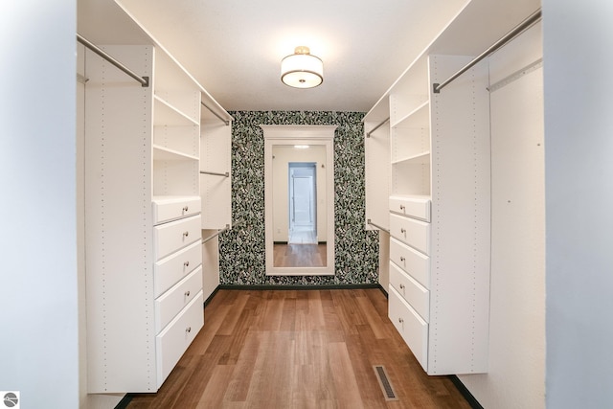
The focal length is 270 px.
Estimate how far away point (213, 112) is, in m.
2.57
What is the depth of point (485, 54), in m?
0.87
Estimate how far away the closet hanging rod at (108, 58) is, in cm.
114.2
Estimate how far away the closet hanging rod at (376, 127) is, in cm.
283.4
